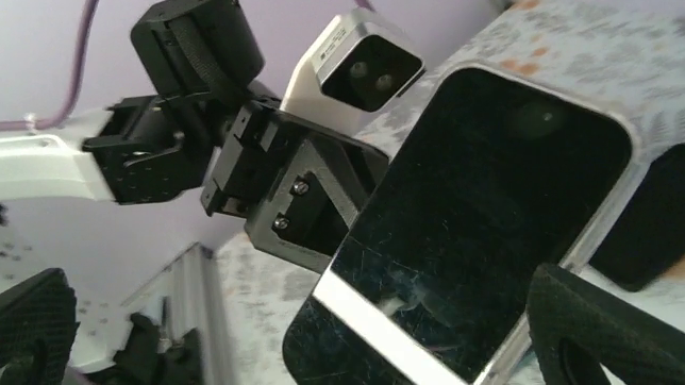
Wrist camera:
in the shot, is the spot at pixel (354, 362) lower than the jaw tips Yes.
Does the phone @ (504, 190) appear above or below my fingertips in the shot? The phone @ (504, 190) appears above the fingertips in the shot.
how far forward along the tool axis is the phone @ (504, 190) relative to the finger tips The gripper's remaining advance to be level with the phone @ (504, 190) is 0.061 m.
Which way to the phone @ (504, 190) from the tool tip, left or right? With the gripper as reference, the phone @ (504, 190) sits to the right.
